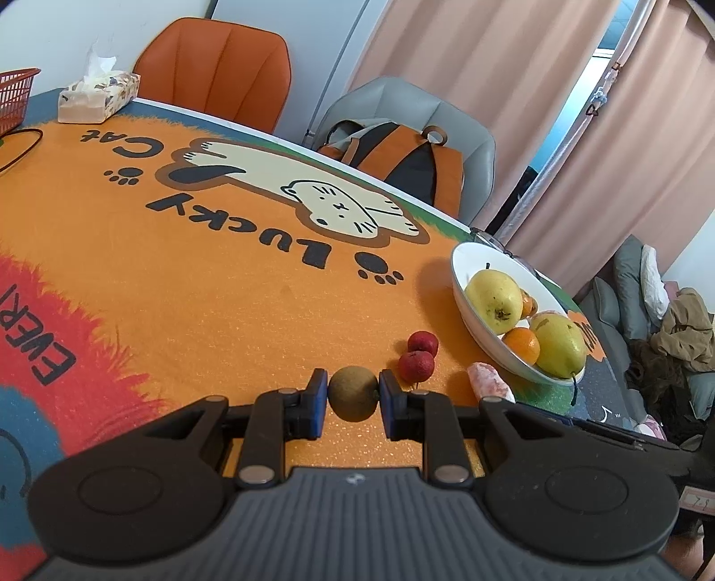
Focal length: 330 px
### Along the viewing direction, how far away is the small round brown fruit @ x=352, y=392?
13.5 cm

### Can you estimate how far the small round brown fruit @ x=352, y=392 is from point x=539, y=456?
8.6 cm

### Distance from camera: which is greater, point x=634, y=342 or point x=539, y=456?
point x=634, y=342

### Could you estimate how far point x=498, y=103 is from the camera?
124.6 cm

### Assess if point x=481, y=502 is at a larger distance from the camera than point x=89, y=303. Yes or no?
no

